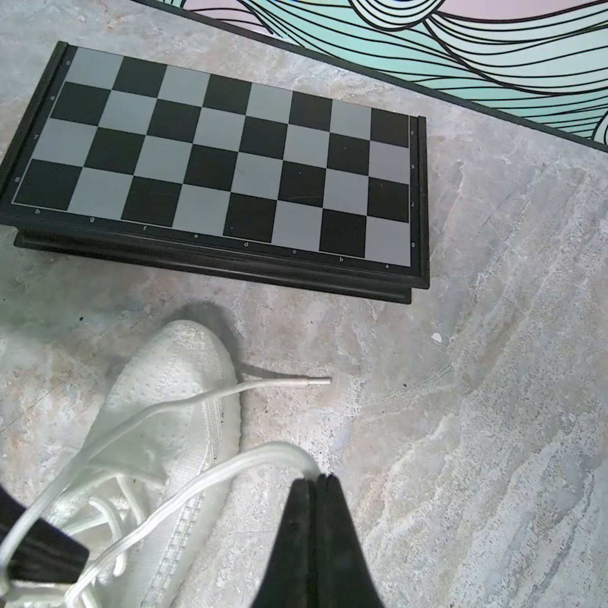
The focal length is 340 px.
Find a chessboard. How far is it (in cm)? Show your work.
Pixel: (164, 165)
Edge pixels: (12, 139), (426, 203)
Span in the image = sqrt((426 - 12)^2 + (203 - 139)^2) = 419 px
Actual span ≈ 32.2 cm
Depth = focal length * actual span / span in the image = 340 * 32.2 / 419 = 26.1 cm
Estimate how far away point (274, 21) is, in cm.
38.7
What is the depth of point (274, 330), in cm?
27.3
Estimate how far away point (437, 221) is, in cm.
32.3
